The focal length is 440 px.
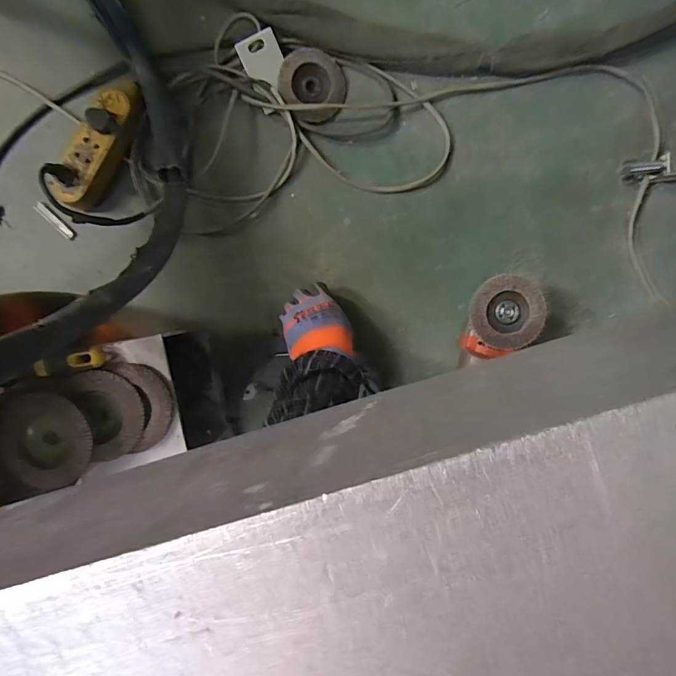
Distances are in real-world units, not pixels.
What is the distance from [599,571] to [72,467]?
46.9cm

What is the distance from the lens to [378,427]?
0.164m

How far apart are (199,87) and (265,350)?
15.50 inches

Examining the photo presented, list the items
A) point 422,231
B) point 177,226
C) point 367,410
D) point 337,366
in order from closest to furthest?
1. point 367,410
2. point 337,366
3. point 177,226
4. point 422,231

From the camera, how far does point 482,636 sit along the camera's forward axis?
0.399ft

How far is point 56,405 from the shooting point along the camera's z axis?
0.443 m

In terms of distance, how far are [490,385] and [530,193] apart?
1.844 feet

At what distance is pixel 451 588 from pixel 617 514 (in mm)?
49

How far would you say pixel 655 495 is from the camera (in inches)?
4.61

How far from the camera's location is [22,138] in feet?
2.088

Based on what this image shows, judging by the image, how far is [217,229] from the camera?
0.662 metres

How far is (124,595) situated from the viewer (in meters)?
0.121

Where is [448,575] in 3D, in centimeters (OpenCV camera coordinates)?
(3.0, 6.5, 12.1)

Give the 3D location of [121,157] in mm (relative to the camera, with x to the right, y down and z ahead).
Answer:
(-312, -260, 633)

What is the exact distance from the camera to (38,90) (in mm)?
651

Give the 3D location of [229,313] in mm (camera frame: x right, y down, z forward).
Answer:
(-162, -36, 658)

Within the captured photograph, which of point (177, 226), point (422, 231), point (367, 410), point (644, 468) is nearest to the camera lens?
point (644, 468)

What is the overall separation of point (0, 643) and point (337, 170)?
0.620 metres

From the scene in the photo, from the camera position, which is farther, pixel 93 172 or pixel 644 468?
pixel 93 172

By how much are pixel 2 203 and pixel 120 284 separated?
370 millimetres

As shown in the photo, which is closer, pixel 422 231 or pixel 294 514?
pixel 294 514

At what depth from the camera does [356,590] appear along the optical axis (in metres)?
0.121
